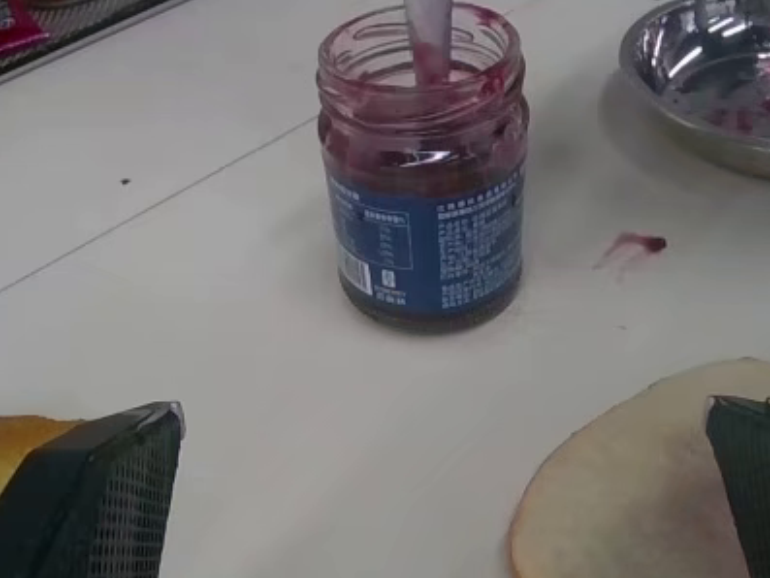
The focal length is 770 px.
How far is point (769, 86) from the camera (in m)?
0.307
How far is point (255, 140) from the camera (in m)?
0.321
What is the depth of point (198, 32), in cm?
40.6
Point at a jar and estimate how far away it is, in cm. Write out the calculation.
Location: (425, 160)
Edge pixels: (326, 167), (522, 167)
Size in the image = 522 - 326 = 196 px
Real size ~ 5.1 cm
Depth = focal length * real size / size in the image = 770 * 5.1 / 196 = 20.0 cm
